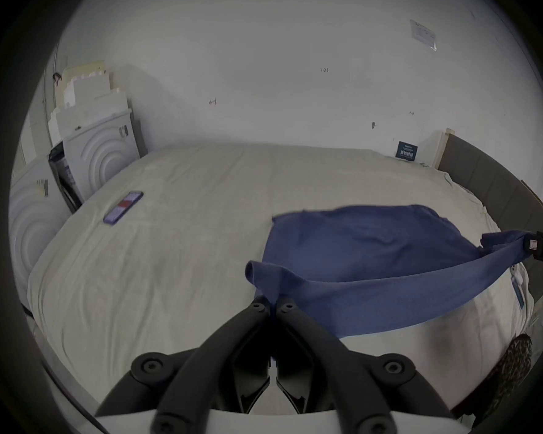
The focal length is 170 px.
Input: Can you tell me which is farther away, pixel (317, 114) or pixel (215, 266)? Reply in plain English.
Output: Pixel (317, 114) is the more distant one.
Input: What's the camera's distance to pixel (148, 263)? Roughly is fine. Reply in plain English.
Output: 296mm.
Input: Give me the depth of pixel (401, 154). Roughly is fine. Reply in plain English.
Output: Looks like 932mm.
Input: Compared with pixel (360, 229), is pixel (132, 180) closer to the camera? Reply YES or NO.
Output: NO
